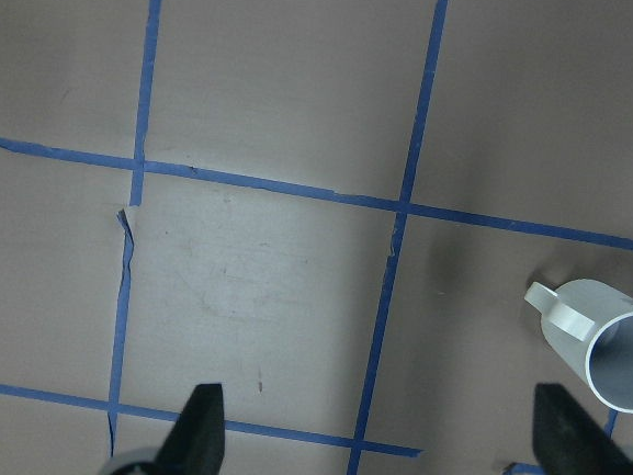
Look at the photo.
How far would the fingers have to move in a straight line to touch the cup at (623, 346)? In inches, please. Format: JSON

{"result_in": 15.3}

